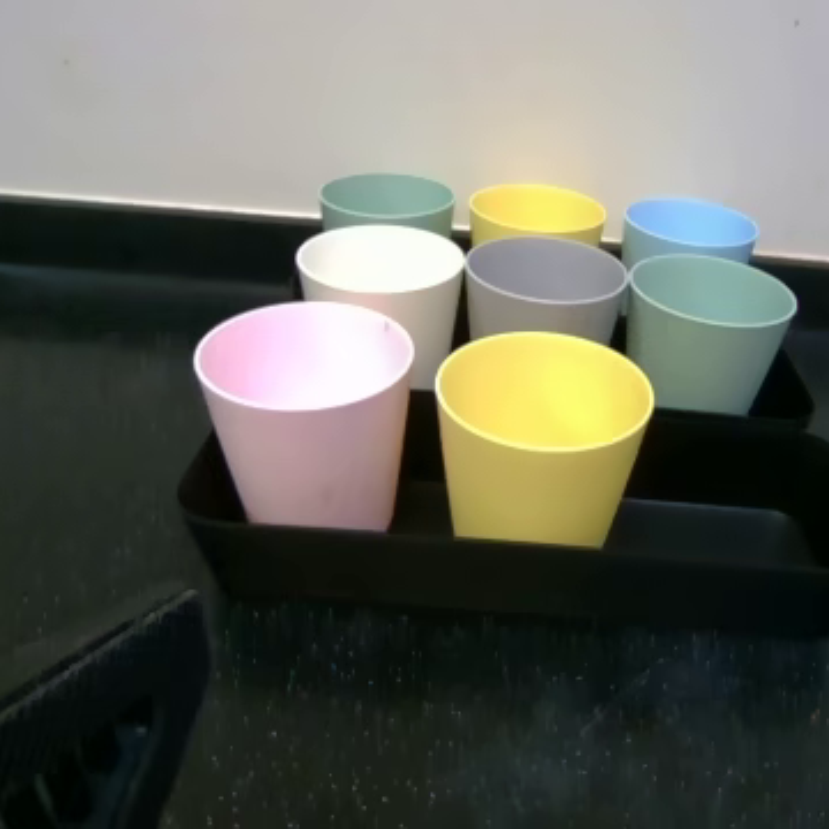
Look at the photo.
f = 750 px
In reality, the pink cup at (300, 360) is 0.067 m wide.
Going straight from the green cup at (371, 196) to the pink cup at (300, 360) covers 0.156 m.
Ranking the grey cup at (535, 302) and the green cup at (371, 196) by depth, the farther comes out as the green cup.
